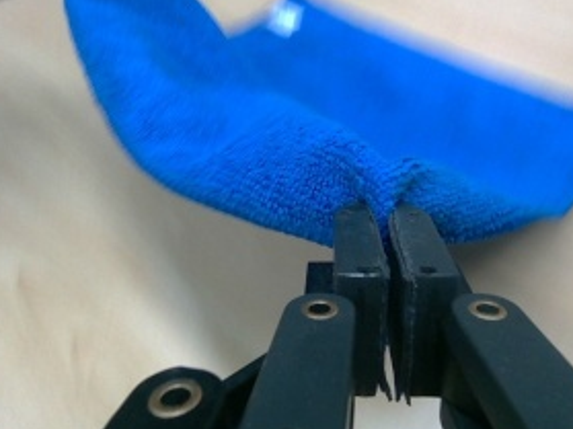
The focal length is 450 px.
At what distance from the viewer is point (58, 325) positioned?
231 millimetres

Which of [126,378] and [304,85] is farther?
[304,85]

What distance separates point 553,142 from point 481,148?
4.4 centimetres

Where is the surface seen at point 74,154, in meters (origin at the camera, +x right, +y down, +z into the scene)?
(-0.136, -0.039, 0.307)

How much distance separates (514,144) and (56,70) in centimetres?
34.7

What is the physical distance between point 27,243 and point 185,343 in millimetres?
119

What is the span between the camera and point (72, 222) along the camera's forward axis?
27.1 cm

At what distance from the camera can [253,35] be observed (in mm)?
366

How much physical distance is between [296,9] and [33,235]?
0.878ft

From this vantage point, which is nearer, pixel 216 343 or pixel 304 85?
pixel 216 343

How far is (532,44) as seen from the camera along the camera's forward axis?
0.313 metres

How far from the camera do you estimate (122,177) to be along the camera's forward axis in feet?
0.946

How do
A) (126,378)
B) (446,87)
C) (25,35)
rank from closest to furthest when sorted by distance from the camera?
1. (126,378)
2. (446,87)
3. (25,35)

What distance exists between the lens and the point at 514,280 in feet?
0.674

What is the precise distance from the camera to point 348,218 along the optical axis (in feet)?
0.319

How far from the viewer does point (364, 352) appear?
76 mm

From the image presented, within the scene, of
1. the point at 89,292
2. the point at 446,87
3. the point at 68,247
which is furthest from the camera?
the point at 446,87

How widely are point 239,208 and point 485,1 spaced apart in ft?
1.095

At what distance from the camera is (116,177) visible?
0.289 meters

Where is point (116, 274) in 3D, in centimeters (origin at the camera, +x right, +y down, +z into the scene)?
(-8.7, 3.1, 24.4)

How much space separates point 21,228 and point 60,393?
108 mm

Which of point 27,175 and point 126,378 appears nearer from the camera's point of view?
point 126,378

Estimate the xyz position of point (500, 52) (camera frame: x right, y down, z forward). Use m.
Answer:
(0.159, -0.121, 0.313)
